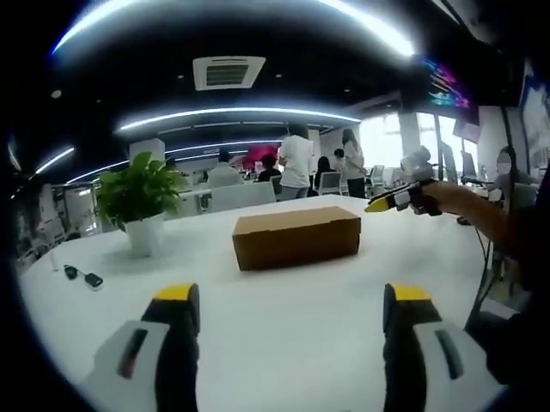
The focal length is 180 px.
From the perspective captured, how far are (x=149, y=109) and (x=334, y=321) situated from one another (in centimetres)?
427.1

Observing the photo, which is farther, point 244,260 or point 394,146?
point 394,146

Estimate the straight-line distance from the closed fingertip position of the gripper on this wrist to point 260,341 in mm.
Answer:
157

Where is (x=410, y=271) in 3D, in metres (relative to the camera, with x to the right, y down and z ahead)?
(0.264, 0.137, 0.305)

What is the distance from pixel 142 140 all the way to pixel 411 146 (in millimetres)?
7967

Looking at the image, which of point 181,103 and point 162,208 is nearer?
point 162,208

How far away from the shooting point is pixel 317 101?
13.164 feet

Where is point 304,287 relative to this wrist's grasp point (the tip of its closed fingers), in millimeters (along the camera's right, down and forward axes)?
(36, 102, 200)

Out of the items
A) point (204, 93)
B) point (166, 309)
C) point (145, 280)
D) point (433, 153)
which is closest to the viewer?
point (166, 309)

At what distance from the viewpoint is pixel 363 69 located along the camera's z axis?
2.399m

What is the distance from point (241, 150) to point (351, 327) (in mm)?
6211

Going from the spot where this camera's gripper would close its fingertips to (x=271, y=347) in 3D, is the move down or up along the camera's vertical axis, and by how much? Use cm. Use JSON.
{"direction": "down", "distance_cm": 13.4}

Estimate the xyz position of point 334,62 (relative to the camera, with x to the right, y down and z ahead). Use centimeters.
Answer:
(80.1, -244.9, 224.2)

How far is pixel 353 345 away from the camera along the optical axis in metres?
0.173

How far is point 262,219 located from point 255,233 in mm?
105

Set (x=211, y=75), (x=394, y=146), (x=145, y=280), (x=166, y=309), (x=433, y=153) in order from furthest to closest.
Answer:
1. (x=394, y=146)
2. (x=433, y=153)
3. (x=211, y=75)
4. (x=145, y=280)
5. (x=166, y=309)

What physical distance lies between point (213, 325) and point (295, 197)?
2.101 m

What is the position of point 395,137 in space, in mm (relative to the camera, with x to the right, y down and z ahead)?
(3269, -2109, 4459)

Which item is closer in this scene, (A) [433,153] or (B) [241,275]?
(B) [241,275]

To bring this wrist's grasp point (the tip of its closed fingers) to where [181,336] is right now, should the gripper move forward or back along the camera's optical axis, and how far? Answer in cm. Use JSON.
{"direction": "back", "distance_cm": 7.2}

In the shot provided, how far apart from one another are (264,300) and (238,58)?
2548 millimetres

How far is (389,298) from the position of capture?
8.6 cm

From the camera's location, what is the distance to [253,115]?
4625mm

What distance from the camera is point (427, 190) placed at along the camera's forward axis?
305mm

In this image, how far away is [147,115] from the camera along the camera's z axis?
268.3 centimetres

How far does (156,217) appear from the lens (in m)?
0.462

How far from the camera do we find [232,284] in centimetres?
34.4
